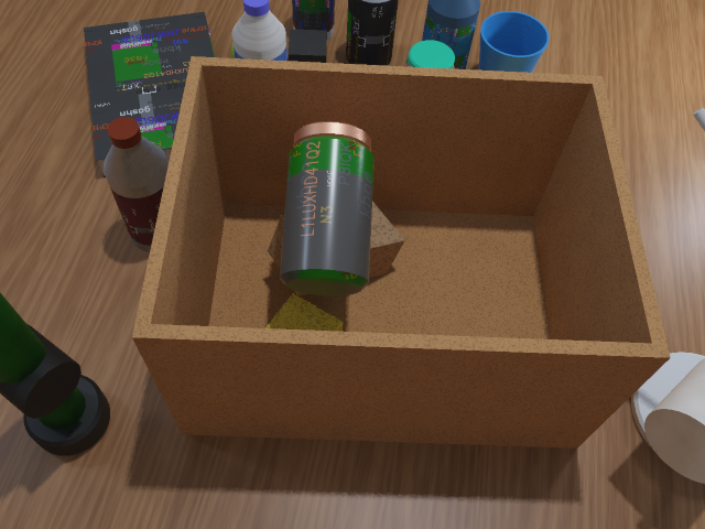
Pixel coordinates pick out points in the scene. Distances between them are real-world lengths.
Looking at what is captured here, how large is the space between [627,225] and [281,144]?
36.6cm

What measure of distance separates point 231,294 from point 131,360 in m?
0.13

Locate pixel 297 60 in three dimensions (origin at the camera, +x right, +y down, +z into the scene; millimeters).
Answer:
(-73, -274, 930)

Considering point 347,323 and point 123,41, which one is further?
point 123,41

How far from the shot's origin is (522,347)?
1.700 ft

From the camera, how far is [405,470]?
68.6 centimetres

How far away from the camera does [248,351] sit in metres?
0.53

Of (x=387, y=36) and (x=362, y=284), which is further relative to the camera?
(x=387, y=36)

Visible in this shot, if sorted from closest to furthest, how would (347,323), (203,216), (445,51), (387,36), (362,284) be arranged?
(362,284)
(203,216)
(347,323)
(445,51)
(387,36)

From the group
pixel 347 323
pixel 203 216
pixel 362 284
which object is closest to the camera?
pixel 362 284

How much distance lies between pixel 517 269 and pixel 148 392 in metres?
0.43

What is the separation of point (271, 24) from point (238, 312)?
345 mm

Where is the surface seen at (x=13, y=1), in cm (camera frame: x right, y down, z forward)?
(-50.3, -39.0, 103.0)

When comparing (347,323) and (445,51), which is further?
(445,51)

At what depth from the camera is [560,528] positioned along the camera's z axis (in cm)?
66.3

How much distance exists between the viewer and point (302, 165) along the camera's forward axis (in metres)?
0.64

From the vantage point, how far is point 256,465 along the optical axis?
0.68 metres

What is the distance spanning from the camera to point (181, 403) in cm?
62.3

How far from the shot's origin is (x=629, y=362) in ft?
1.73

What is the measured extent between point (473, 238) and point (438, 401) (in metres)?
0.28

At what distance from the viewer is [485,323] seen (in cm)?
77.3

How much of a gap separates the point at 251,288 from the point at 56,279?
220mm

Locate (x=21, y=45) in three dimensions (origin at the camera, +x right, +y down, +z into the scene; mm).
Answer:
(-468, -309, 981)
